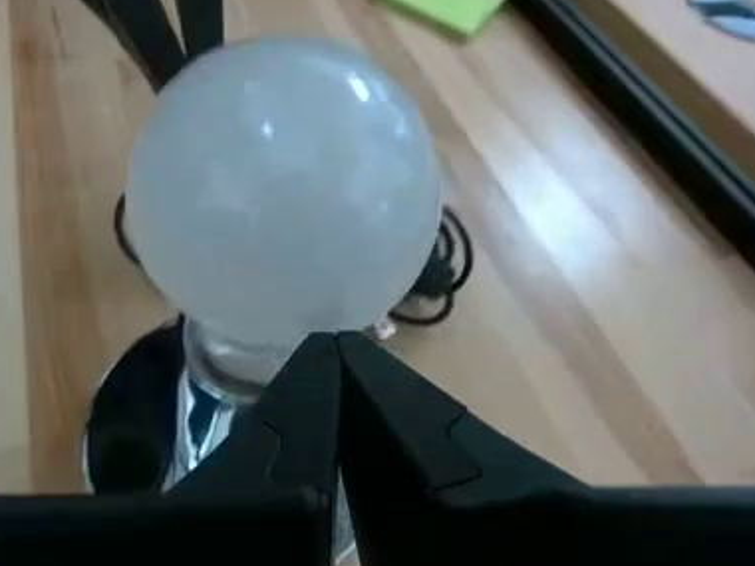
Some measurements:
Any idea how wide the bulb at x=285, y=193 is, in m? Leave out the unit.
0.07

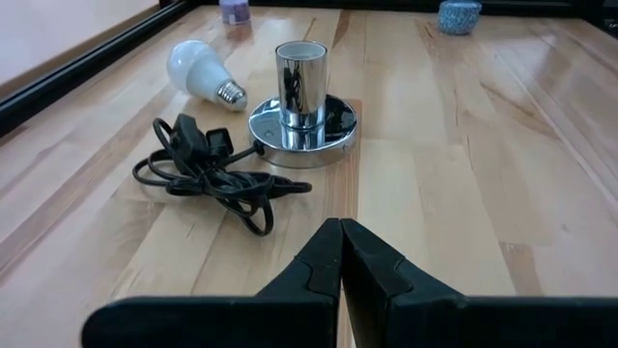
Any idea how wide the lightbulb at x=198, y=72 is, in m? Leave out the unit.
0.04

